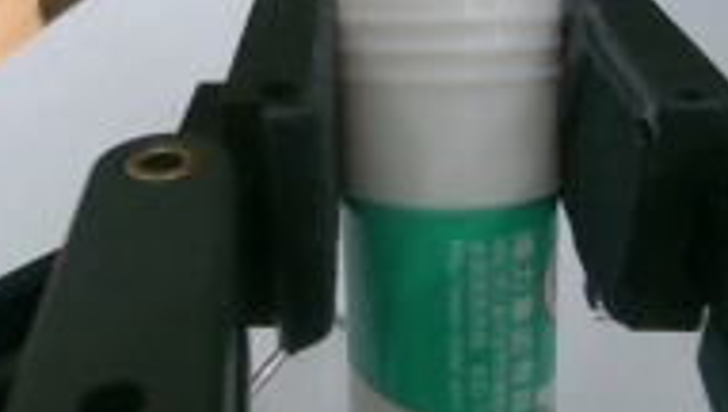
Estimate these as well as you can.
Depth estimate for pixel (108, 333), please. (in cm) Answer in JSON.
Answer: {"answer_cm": 6}
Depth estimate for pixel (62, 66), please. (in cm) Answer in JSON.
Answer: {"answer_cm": 29}
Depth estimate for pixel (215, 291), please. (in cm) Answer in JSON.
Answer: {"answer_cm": 6}
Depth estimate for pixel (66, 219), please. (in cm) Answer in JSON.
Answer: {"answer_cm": 26}
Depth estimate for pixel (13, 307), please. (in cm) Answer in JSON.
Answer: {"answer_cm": 8}
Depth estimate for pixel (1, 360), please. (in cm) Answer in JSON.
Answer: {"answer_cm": 8}
